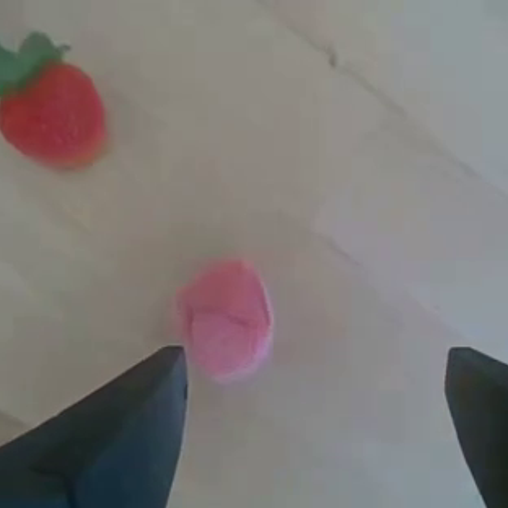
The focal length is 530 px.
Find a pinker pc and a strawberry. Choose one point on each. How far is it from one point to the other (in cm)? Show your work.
Pinker pc: at (225, 318), depth ≈ 15.4 cm
Strawberry: at (52, 108), depth ≈ 14.2 cm
Offset across the image ≈ 7.4 cm
Depth offset = 15.4 − 14.2 = 1.2 cm
Straight-line distance = √(offset across the image² + depth offset²) = √(7.4² + 1.2²) = 7.5 cm
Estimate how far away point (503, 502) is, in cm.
8.6
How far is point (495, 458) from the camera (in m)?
0.088
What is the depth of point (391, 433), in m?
0.175
